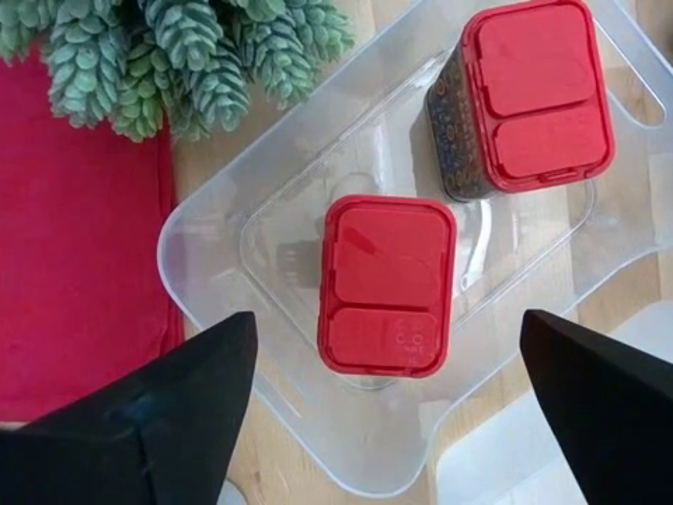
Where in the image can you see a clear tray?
(216, 232)

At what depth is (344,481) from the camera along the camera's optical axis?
0.191 meters

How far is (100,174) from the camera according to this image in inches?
9.54

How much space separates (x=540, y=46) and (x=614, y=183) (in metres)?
0.128

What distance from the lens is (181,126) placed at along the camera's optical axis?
0.174 meters

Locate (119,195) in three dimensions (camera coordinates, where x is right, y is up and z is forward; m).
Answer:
(-0.115, 0.030, 0.243)

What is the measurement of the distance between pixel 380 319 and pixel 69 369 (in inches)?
7.28

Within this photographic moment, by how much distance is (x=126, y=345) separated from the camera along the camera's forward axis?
24.7cm

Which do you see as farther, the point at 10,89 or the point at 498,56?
the point at 10,89

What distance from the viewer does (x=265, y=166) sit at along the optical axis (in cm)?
24.8

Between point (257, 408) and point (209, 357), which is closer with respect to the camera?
point (209, 357)

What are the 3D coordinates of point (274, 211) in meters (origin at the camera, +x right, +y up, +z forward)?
(-0.034, 0.023, 0.253)

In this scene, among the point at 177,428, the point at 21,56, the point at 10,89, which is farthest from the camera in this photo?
the point at 10,89

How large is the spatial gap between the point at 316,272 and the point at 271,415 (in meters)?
0.086

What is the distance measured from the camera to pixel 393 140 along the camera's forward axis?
0.249 m

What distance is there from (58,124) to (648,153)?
0.322m

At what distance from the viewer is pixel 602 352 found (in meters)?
0.077

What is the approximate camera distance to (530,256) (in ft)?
0.829
